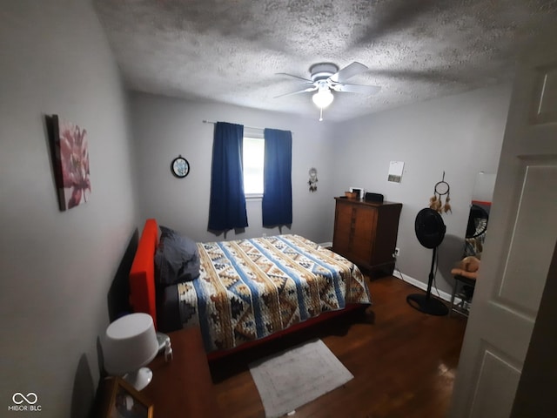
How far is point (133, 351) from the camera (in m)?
0.871
